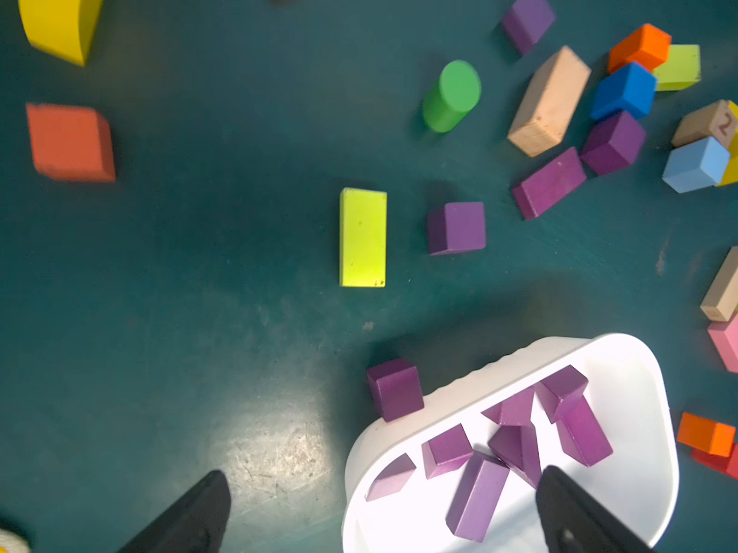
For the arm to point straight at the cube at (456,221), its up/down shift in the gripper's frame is 38 mm up.
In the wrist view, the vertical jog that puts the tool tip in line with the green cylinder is 107 mm up.
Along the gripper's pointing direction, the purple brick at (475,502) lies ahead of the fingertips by 86 mm.
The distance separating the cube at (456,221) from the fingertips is 157 mm.
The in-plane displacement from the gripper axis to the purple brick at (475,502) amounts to 73 mm right and 152 mm down.
